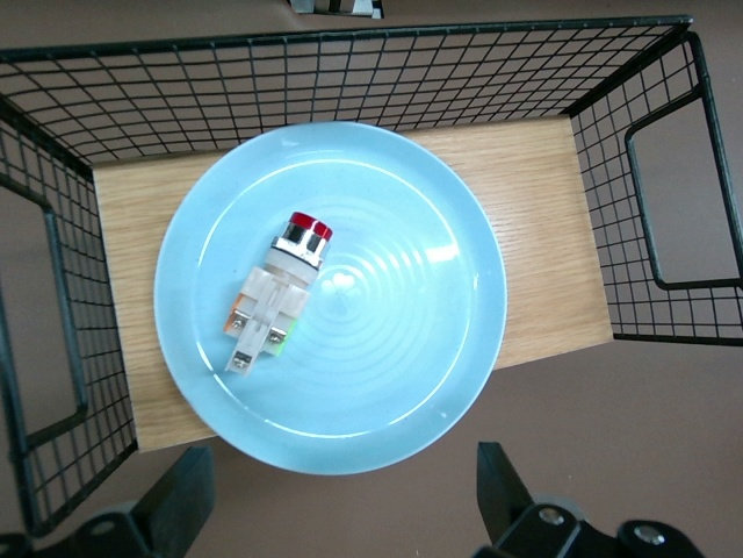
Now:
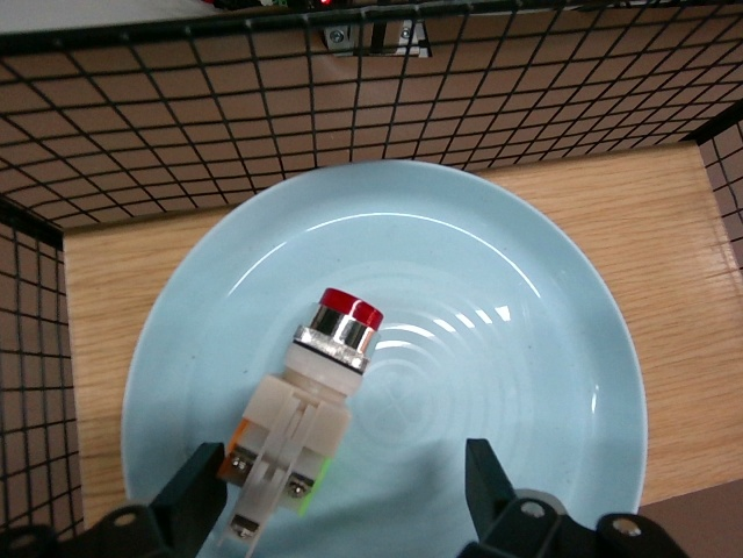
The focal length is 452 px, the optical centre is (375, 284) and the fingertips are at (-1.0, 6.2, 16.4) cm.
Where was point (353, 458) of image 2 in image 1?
[311, 329]
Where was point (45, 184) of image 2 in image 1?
[89, 130]
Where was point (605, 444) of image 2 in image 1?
[480, 326]
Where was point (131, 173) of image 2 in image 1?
[151, 124]
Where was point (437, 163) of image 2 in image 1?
[374, 125]
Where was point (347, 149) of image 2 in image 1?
[309, 113]
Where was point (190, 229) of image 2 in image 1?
[191, 167]
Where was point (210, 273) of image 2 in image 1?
[209, 199]
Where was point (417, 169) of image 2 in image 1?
[359, 129]
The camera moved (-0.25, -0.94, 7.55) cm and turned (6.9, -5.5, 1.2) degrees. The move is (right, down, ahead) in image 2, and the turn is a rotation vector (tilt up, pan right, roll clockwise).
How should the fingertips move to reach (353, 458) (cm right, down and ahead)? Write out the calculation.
In image 1: (311, 329)
Lens distortion: small
Corrected for the turn = (311, 329) rotated by (-6.9, 5.5, -1.2) degrees = (356, 385)
Parallax in y = 385 - 458 = -73 px
Pixels from centre = 385 - 284 = 101 px
Depth = (focal length · move down - pixels from centre · move ahead) / parallax = (452 · (-0.94) - 101 · 7.55) / (-73) = (-424.88 - 762.55) / (-73) = -1187.43 / (-73) = 16.3 cm
Right of the camera = (x - centre x) · depth / focal length = (353 - 375) · 16.3 / 452 = -0.8 cm
Down from the camera = (y - centre y) · depth / focal length = (458 - 284) · 16.3 / 452 = 6.3 cm
Offset = (right, down, depth) - fingertips = (-0.8, 6.3, 16.3) - (-1.0, 6.2, 16.4) = (0.2, 0.1, -0.1) cm
Is that point where the fingertips would close? yes
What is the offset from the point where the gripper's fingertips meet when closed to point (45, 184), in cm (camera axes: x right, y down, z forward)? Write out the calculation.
In image 1: (89, 130)
Lens distortion: small
Corrected for the turn = (89, 130) rotated by (-6.9, 5.5, -1.2) degrees = (152, 200)
Parallax in x = 152 - 45 = 107 px
Pixels from centre = 152 - 375 = -223 px
Depth = (focal length · move right - pixels from centre · move ahead) / parallax = (452 · (-0.25) - (-223) · 7.55) / 107 = (-113 - (-1683.65)) / 107 = 1570.65 / 107 = 14.7 cm
Right of the camera ≈ -10.9 cm
Down from the camera ≈ -3.3 cm
Offset = (right, down, depth) - fingertips = (-10.9, -3.3, 14.7) - (-1.0, 6.2, 16.4) = (-9.9, -9.5, -1.7) cm
Is that point where the fingertips would close? no
